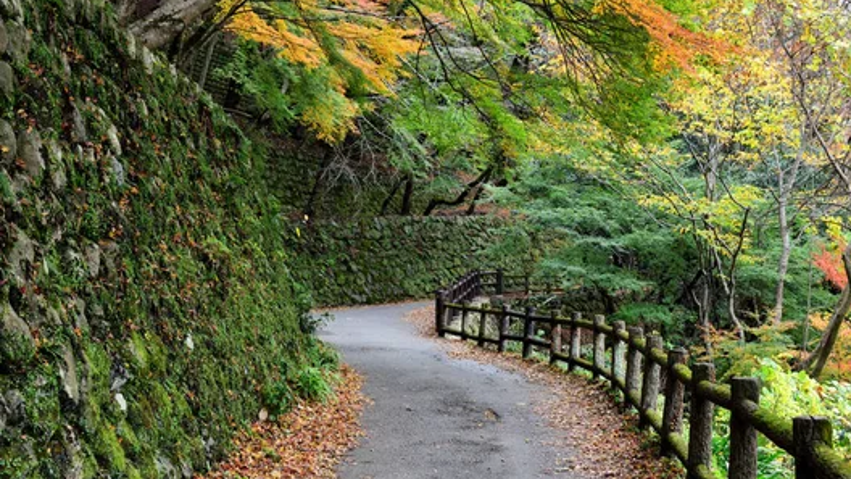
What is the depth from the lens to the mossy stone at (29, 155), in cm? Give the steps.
Edge pixels: (27, 129), (35, 177)
True size parallel to the image plane ≈ 30.0 cm
Size in pixels = √((35 - 27)² + (177 - 129)²) = 49 px
Focal length ≈ 720 px
Depth = focal length × true size / size in pixels = 720 × 30.0 / 49 = 440.8 cm
